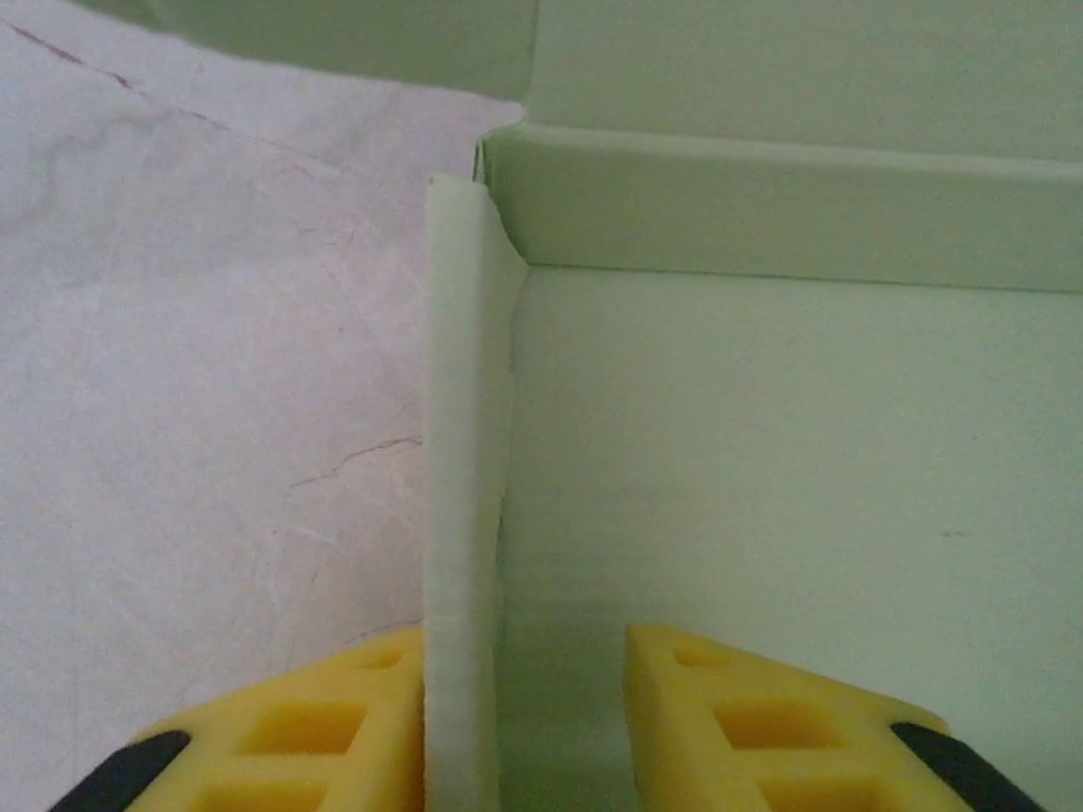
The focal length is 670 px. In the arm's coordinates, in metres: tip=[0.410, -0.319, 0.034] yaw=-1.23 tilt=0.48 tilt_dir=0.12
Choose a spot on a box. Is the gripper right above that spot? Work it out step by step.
Box: pixel (747, 406)
Spot straight below the gripper: (529, 635)
Error right in the image ≈ 0.035 m
Error up in the image ≈ 0.035 m
Image right, in the arm's axes = (cos(yaw), sin(yaw)) = (cos(-1.23), sin(-1.23)) = (0.334, -0.942)
Image up, in the arm's axes = (-sin(yaw), cos(yaw)) = (0.942, 0.334)
Move = error right × image right + error up × image up = 0.035 × (0.334, -0.942) + 0.035 × (0.942, 0.334) = (0.045, -0.021) m
Target = tip + move = (0.410, -0.319) + (0.045, -0.021) = (0.455, -0.340) m
Distance to move = √(0.045² + (-0.021)²) = 0.050 m
Lined up (within 0.02 m)? 0.050 ≥ 0.02, so no
